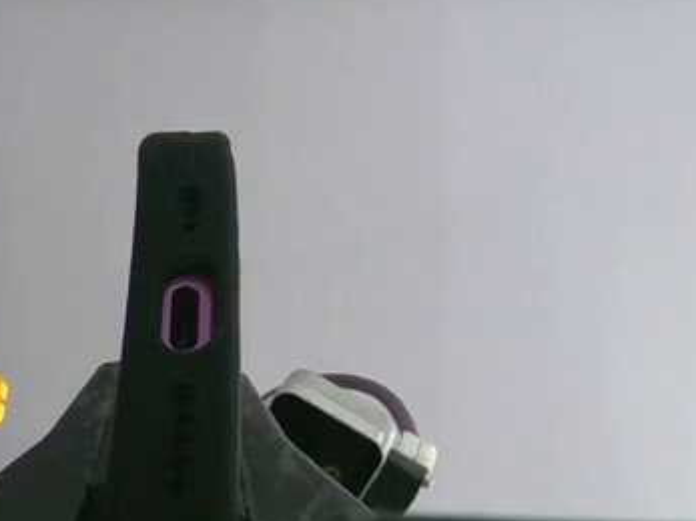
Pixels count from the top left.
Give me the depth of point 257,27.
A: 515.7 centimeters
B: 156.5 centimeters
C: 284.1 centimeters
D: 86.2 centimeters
D
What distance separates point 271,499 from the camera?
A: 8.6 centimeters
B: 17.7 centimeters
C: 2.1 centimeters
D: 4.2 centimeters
A
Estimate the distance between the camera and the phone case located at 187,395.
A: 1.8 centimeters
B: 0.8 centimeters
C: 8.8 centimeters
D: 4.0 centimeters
C
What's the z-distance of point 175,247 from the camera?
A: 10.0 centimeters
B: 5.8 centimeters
A
